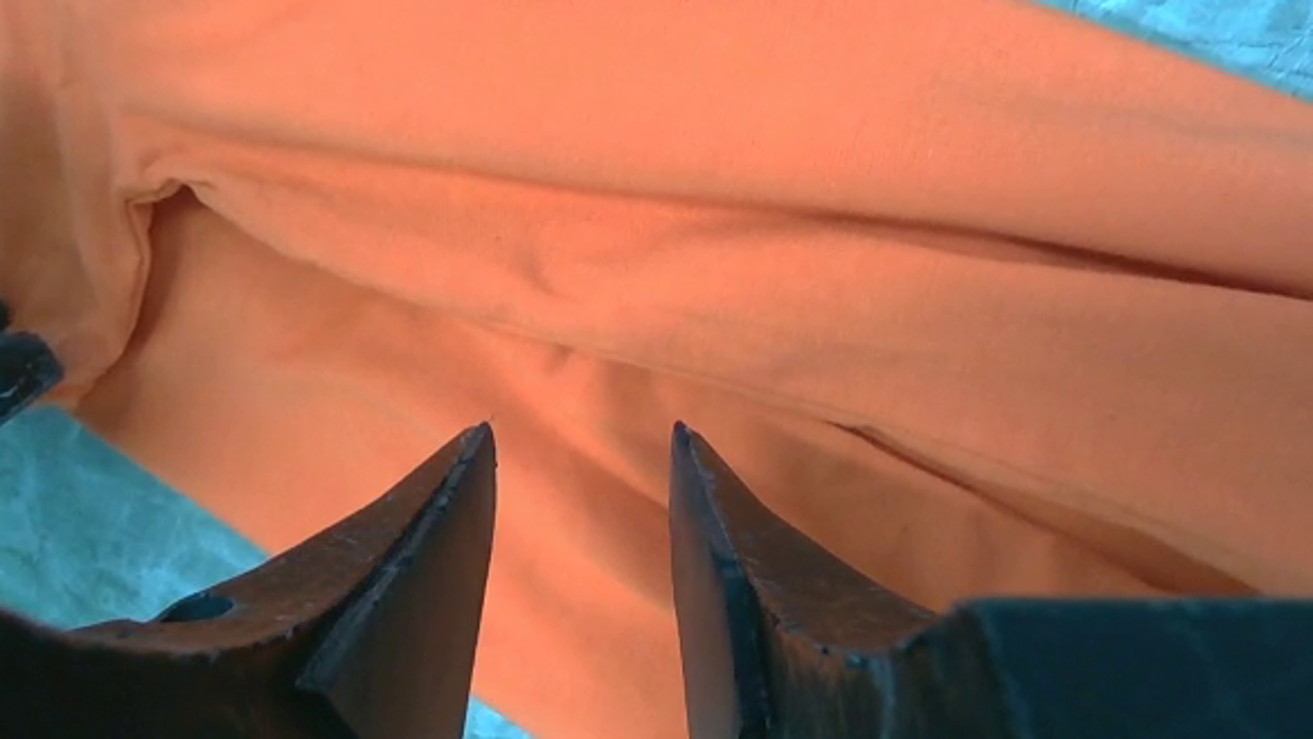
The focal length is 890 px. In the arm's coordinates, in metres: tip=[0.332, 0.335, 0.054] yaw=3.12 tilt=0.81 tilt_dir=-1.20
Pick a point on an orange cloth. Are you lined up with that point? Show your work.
Orange cloth: at (363, 131)
Where the gripper would land if it went straight down: (639, 416)
Offset right in the image ≈ -0.046 m
Offset up in the image ≈ 0.055 m
Image right, in the arm's axes = (cos(yaw), sin(yaw)) = (cos(3.12), sin(3.12)) = (-1.000, 0.022)
Image up, in the arm's axes = (-sin(yaw), cos(yaw)) = (-0.022, -1.000)
Move = offset right · image right + offset up · image up = -0.046 · (-1.000, 0.022) + 0.055 · (-0.022, -1.000) = (0.045, -0.056) m
Target = tip + move = (0.332, 0.335) + (0.045, -0.056) = (0.377, 0.279) m
Length of the move = √(0.045² + (-0.056)²) = 0.072 m
Lined up (within 0.02 m)? 0.072 ≥ 0.02, so no
